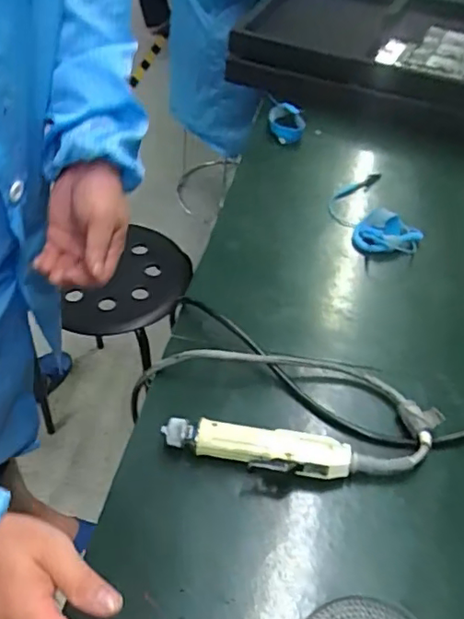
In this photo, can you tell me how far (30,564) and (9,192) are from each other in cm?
36.2

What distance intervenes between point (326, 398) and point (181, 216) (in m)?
1.555

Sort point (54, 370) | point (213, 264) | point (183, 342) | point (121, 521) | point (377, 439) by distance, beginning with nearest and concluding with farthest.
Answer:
point (121, 521)
point (377, 439)
point (183, 342)
point (213, 264)
point (54, 370)

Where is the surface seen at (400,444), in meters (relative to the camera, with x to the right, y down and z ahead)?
(0.163, 0.131, 0.559)

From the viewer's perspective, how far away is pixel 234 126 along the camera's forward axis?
163.9cm

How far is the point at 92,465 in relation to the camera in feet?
4.475

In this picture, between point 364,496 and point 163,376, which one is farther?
point 163,376

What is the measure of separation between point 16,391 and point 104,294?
13.59 inches

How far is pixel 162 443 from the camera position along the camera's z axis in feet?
1.838

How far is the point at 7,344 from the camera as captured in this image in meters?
0.739

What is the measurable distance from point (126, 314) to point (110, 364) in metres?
0.444

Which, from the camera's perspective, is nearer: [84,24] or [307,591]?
[307,591]

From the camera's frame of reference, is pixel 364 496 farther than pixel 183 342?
No

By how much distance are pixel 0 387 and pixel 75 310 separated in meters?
0.357

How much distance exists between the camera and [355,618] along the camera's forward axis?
0.443 m

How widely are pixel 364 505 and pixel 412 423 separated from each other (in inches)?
3.71

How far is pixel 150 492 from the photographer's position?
1.738 feet

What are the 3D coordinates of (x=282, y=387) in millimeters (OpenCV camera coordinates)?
(52, 81, 601)

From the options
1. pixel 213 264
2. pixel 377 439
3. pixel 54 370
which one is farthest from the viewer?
pixel 54 370

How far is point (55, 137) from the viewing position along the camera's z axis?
24.09 inches

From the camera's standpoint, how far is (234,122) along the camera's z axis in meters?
1.615

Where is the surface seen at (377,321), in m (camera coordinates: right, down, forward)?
(0.169, 0.016, 0.693)

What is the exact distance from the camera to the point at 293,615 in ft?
1.464
